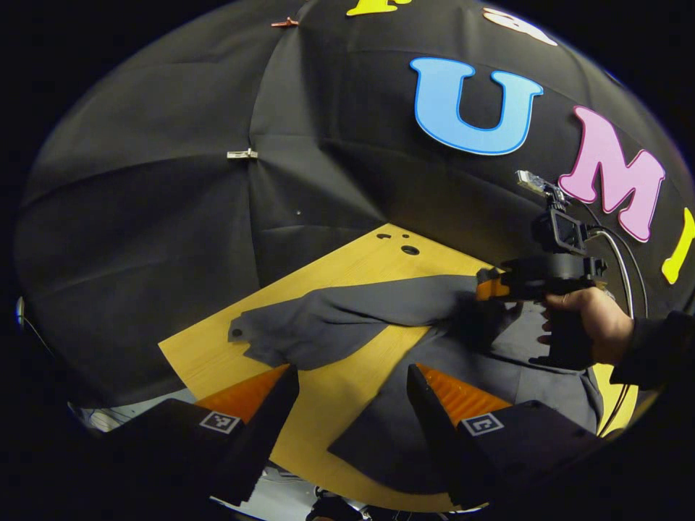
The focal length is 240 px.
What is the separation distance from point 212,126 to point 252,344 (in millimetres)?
670

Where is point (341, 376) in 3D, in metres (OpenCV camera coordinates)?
(-0.009, 0.174, 0.271)

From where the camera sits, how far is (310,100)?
58.2cm

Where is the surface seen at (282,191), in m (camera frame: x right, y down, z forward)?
(-0.220, -0.266, 0.731)

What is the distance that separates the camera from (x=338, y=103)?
1.841 feet

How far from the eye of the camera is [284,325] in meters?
0.33

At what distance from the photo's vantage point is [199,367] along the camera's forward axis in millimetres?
243

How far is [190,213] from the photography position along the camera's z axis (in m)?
0.57

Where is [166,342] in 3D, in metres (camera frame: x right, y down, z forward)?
(-0.292, 0.146, 0.265)

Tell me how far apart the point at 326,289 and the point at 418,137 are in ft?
1.62

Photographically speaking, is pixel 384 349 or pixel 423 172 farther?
pixel 423 172

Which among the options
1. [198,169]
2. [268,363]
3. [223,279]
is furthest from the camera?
[223,279]

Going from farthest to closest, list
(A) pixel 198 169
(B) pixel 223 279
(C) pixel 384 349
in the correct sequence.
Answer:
(B) pixel 223 279
(A) pixel 198 169
(C) pixel 384 349

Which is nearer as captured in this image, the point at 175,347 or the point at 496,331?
the point at 175,347

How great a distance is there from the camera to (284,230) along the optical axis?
0.79m

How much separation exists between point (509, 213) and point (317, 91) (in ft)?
2.35

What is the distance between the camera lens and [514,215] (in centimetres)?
48.0

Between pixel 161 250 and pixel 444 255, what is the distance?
2.810 feet

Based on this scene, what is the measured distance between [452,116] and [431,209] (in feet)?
1.05

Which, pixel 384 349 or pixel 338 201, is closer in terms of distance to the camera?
pixel 384 349

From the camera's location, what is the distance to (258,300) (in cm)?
40.3

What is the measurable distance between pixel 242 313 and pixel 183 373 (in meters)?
0.15

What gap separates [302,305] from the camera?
0.38 meters
